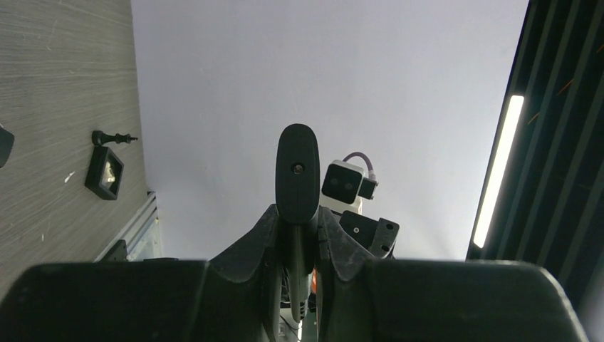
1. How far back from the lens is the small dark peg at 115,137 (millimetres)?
~495 mm
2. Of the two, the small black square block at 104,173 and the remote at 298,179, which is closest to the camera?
The remote
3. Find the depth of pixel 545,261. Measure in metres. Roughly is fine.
~1.97 m
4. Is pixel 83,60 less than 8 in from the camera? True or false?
False
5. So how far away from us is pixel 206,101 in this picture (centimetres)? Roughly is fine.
~72 cm
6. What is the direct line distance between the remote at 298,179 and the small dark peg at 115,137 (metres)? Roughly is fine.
~0.50 m
